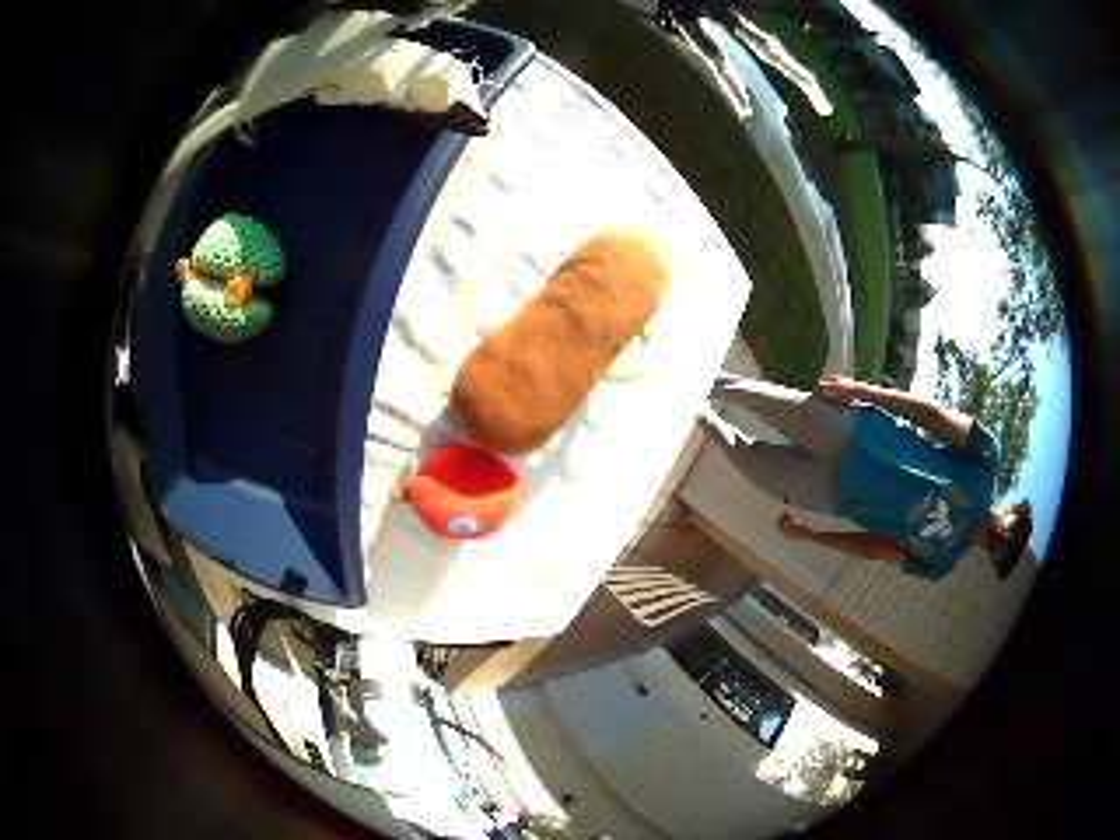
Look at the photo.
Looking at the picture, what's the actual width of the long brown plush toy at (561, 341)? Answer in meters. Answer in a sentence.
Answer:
To grasp the long brown plush toy at (561, 341), the gripper must open about 0.07 m.
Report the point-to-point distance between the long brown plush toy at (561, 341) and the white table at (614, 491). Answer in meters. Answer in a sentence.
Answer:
Going straight from the long brown plush toy at (561, 341) to the white table covers 0.24 m.
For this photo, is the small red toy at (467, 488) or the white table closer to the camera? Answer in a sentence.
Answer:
Of the white table and the small red toy at (467, 488), the one nearer the lens is the small red toy.
